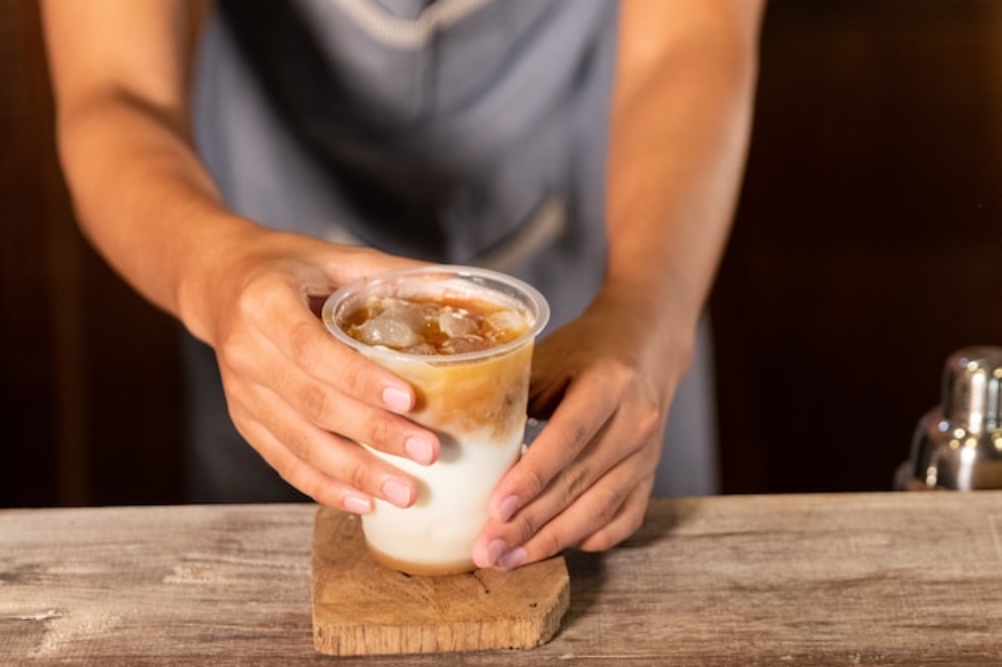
Operator: The iced coffee drink width (inches)? Tell me briefly.
Robot: Width-wise, the iced coffee drink comes in at 3.4 inches.
Operator: How long do you think the iced coffee drink is (inches)? Tell me briefly.
Robot: The estimate for the length of the iced coffee drink is 4.9 inches.
Operator: Depth of the wooden coaster from the viewer (inches)? Tell me briefly.
Robot: The camera is separated from the wooden coaster by 35.8 inches.
